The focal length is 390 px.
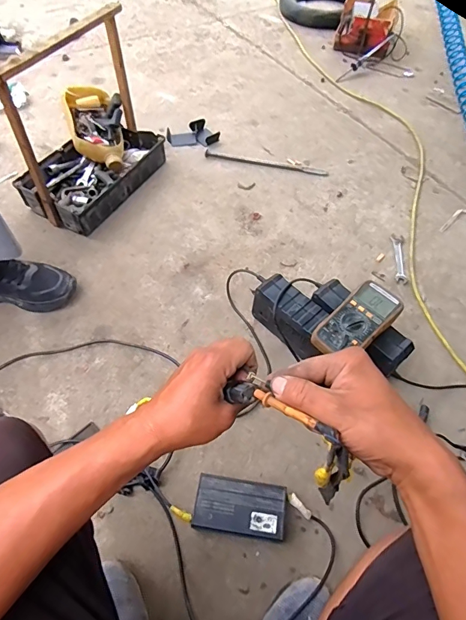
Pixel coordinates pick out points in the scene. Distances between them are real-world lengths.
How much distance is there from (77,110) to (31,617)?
1015mm

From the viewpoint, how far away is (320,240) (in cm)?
93.9

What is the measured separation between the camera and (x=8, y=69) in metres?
0.668

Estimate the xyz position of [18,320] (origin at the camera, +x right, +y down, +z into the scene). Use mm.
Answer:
(-436, 21, 807)

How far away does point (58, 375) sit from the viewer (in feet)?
2.492

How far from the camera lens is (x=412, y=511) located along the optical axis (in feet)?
0.939

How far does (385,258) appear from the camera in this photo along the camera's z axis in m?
0.906

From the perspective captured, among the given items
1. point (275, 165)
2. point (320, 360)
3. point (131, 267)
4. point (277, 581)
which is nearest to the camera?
point (320, 360)

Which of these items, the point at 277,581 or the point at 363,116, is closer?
the point at 277,581

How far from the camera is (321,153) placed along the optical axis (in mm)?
1078

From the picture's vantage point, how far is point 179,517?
62.1cm

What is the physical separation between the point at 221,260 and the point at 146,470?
469 millimetres

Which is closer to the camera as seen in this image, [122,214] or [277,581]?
[277,581]

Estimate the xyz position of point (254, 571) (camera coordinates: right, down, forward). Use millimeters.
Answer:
(33, 400, 607)

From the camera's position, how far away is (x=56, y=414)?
2.380ft

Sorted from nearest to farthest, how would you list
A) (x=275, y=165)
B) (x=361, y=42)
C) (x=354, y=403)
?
(x=354, y=403) → (x=275, y=165) → (x=361, y=42)

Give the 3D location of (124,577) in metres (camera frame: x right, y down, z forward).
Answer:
(-0.157, 0.386, 0.576)

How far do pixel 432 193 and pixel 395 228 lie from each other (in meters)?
0.166

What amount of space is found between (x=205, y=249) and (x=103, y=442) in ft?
2.117

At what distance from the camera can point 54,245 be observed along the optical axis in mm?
904

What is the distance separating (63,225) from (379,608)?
0.913 metres

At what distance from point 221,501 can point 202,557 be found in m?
0.094

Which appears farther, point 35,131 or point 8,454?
point 35,131
